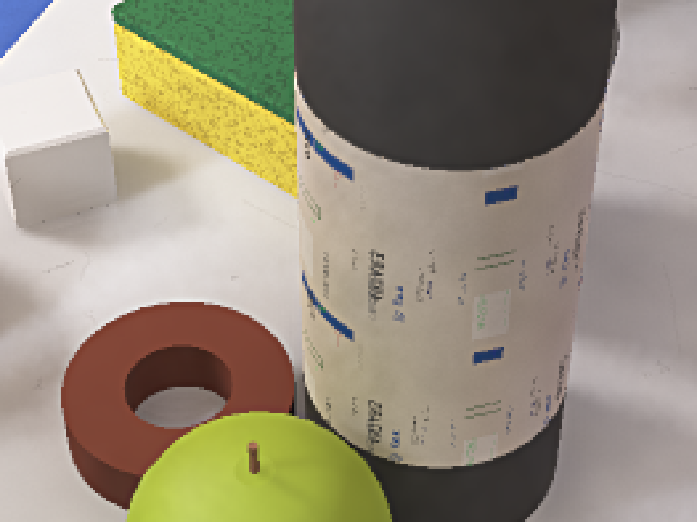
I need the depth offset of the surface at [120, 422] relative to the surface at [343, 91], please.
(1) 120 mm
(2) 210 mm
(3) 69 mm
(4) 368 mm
1
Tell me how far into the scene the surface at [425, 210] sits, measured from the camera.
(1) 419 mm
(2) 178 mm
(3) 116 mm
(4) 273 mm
1
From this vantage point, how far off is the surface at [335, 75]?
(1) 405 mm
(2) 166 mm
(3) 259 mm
1
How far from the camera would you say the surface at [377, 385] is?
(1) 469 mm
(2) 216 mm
1
